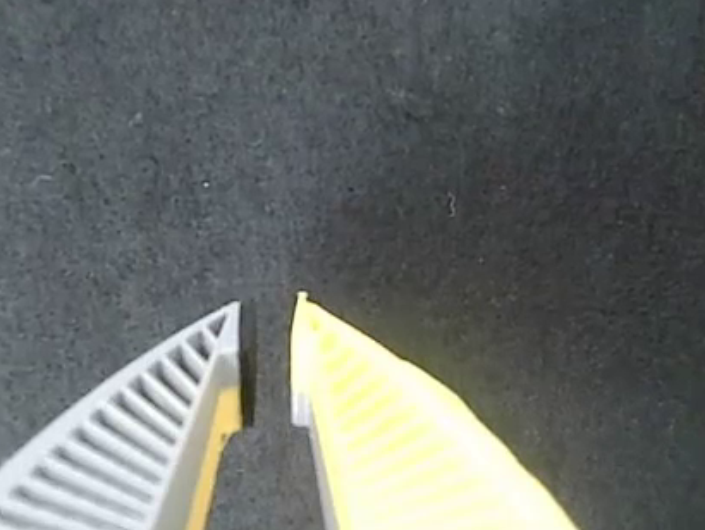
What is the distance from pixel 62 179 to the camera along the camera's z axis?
0.147m

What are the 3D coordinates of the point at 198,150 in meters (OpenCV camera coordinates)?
(-0.029, -0.022, 0.147)

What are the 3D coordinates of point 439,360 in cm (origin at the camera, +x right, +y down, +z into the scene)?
(1.6, 1.8, 15.2)

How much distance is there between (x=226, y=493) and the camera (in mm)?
156

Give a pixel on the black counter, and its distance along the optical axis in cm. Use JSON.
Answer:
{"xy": [16, 62], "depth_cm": 14.4}

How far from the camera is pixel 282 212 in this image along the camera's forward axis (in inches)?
5.83

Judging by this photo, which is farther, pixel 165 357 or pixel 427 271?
pixel 427 271

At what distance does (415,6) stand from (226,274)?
2.43 inches

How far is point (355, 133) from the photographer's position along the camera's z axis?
0.479 feet

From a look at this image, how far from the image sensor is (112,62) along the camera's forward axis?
0.144 meters

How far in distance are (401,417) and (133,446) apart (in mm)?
33

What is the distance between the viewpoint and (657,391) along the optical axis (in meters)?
0.152

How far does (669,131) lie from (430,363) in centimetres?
6.1

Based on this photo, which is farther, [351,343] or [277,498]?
[277,498]

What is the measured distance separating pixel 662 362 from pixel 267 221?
0.077 m

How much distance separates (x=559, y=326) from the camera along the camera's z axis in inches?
5.93

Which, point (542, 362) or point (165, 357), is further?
point (542, 362)

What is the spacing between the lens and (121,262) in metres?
0.150
